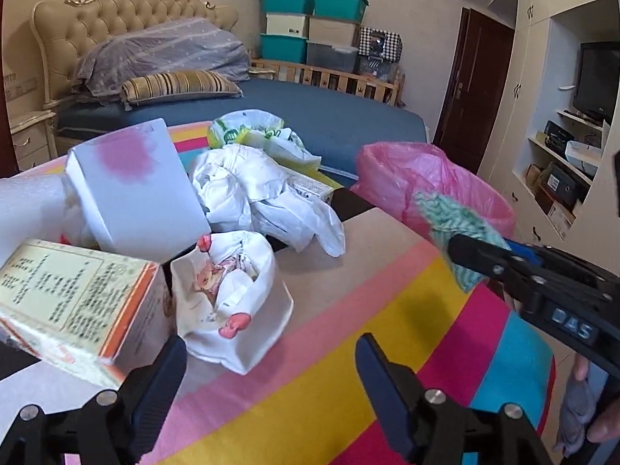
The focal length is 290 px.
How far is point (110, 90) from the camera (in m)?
1.166
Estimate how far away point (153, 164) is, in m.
0.167
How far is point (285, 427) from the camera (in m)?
0.126
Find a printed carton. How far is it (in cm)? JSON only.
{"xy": [76, 304], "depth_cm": 10.2}
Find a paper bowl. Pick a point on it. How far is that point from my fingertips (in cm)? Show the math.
Where the fingertips would meet: at (271, 342), depth ≈ 13.1 cm
Paper bowl: at (232, 295), depth ≈ 13.9 cm
Forward = object depth − fingertip depth = 13.9 − 13.1 = 0.8 cm
Right of the fingertips ≈ -1.9 cm
Down from the fingertips ≈ -2.1 cm
Total distance = √(forward² + right² + down²) = √(0.8² + (-1.9)² + (-2.1)²) = 2.9 cm
